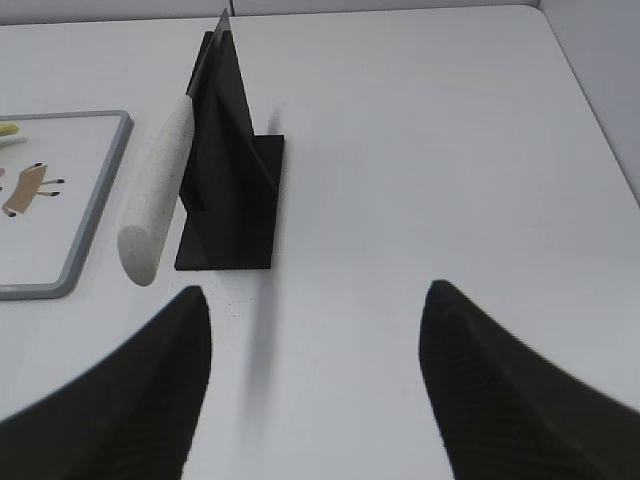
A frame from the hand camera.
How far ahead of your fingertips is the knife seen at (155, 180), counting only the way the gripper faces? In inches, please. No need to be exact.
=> 6 inches
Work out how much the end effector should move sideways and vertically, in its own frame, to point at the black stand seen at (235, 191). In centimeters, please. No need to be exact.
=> left 6 centimeters and down 7 centimeters
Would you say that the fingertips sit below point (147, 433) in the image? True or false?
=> false
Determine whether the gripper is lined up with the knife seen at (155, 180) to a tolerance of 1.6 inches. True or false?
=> false
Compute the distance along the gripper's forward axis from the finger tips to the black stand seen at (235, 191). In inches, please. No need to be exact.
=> 11 inches
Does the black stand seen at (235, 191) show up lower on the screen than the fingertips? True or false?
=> false
